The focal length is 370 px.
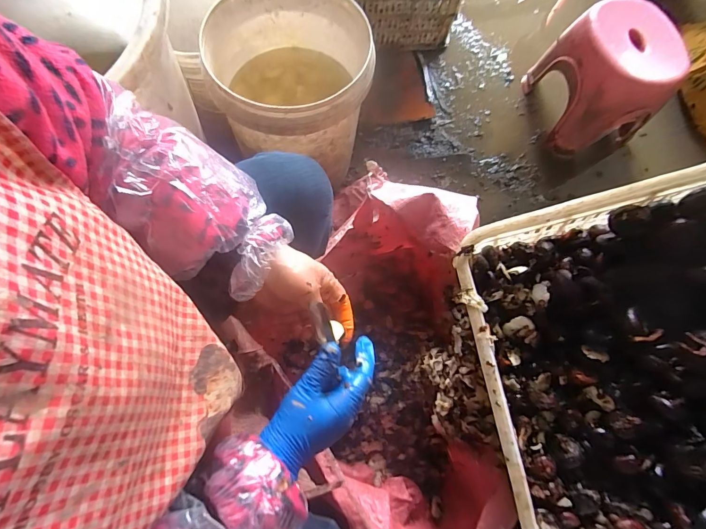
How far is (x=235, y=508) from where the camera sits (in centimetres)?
29.3

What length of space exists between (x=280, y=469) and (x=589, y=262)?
45.1 cm

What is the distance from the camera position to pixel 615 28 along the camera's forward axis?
0.91 meters

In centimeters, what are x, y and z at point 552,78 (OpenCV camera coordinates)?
(56.5, -52.9, 108.9)

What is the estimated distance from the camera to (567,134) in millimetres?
991

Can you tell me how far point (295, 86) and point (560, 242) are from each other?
60.5 cm

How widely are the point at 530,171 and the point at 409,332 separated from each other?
611 millimetres

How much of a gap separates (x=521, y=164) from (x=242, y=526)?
3.414 ft

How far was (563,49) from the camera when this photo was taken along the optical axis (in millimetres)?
945

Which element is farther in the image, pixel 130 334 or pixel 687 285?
pixel 687 285

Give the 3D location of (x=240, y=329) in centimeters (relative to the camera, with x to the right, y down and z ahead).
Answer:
(-13.9, 8.0, 45.3)

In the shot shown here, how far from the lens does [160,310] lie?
0.841ft

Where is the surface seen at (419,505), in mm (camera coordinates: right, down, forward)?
(124, 455, 709)

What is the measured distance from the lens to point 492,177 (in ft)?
3.31

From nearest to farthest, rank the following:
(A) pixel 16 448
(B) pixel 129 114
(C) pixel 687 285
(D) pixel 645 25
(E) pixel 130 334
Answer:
(A) pixel 16 448
(E) pixel 130 334
(B) pixel 129 114
(C) pixel 687 285
(D) pixel 645 25

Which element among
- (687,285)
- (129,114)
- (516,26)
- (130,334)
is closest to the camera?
(130,334)

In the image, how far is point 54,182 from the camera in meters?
0.21

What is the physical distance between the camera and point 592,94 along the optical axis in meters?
0.91

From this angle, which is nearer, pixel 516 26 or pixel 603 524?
pixel 603 524

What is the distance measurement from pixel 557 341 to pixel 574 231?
0.15 m

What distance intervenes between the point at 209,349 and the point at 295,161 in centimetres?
26.0

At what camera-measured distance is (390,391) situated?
695 mm

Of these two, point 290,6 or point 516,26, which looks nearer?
point 290,6
